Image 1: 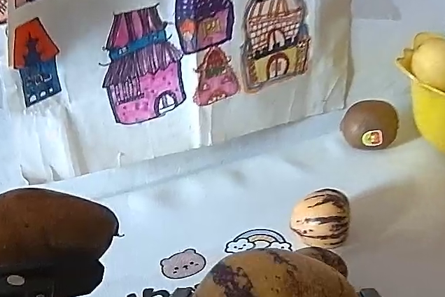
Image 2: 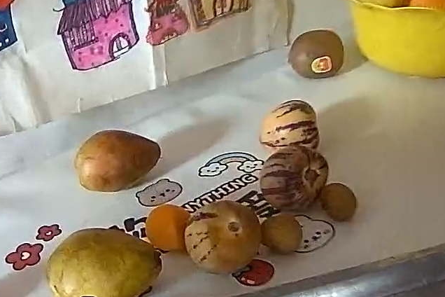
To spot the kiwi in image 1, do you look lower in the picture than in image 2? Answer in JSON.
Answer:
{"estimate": "yes"}
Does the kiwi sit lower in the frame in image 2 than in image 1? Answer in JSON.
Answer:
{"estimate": "no"}
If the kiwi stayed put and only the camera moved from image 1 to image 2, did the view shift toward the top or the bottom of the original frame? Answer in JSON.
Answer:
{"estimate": "the bottom"}
